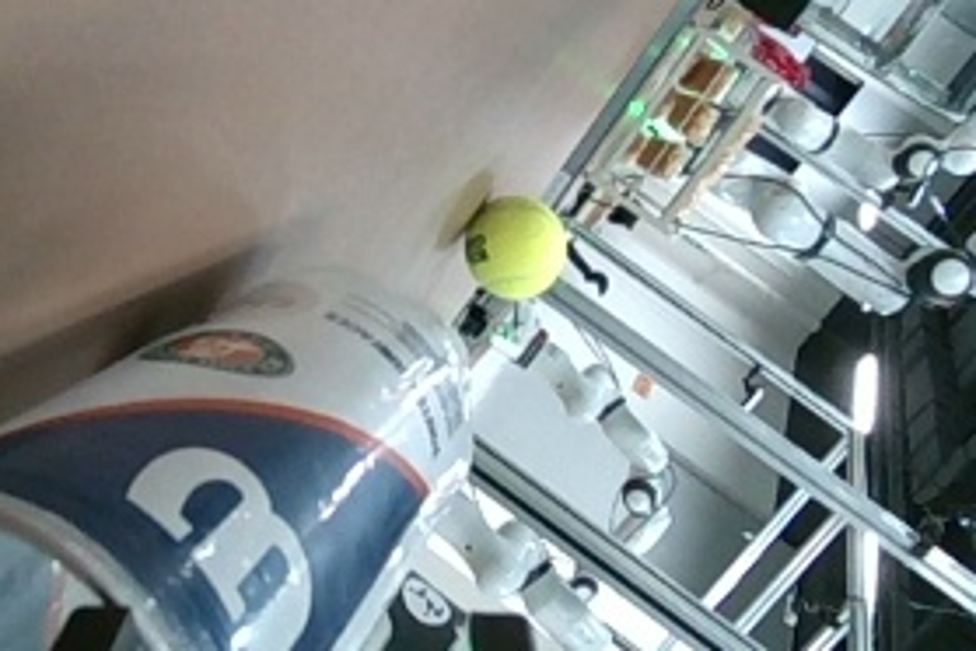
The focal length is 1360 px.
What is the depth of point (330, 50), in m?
0.27
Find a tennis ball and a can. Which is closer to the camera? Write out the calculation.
Tennis ball: at (519, 239), depth ~ 88.0 cm
Can: at (239, 484), depth ~ 18.8 cm
Comparison: 18.8 < 88.0
Answer: can
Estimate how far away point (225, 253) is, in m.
0.30
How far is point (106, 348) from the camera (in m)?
0.26
